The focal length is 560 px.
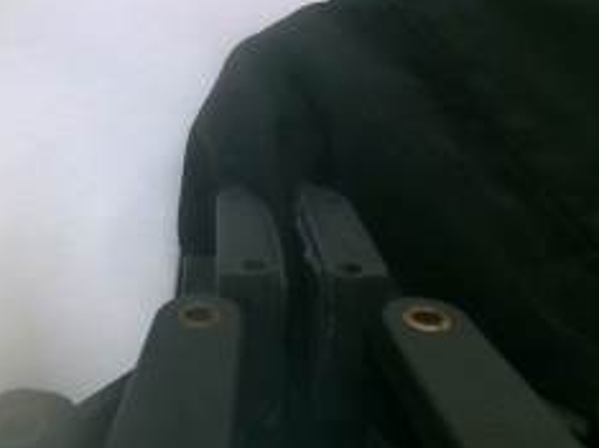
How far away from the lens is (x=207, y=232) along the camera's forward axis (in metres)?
0.105

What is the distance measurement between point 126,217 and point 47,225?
0.062 feet

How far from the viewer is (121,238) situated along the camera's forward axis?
0.413 ft

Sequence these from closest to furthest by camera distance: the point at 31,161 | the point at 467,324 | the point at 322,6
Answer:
1. the point at 467,324
2. the point at 31,161
3. the point at 322,6

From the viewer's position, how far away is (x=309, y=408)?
0.271 ft

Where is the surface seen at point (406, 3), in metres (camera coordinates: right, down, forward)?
(0.030, -0.063, 0.161)

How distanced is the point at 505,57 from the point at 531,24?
18 mm

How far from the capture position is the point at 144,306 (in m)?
0.119

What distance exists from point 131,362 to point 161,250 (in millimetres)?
25

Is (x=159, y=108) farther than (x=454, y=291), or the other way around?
(x=159, y=108)

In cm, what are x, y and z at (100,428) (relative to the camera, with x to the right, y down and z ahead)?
(-2.2, 2.3, 6.0)

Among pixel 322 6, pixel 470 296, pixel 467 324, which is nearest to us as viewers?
pixel 467 324

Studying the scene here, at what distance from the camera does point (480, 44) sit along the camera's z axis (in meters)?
0.152

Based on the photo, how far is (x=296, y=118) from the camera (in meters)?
0.127

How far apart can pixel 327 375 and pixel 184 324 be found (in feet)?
0.072

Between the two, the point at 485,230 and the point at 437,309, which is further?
the point at 485,230

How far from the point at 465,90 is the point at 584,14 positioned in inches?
1.94

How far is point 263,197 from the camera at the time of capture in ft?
0.341

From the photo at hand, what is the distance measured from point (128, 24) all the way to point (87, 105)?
0.033 metres

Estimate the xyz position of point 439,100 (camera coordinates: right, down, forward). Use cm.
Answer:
(3.3, -3.0, 13.8)

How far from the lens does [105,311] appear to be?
117 mm

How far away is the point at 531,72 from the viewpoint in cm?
14.6

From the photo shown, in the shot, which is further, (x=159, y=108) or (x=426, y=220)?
(x=159, y=108)
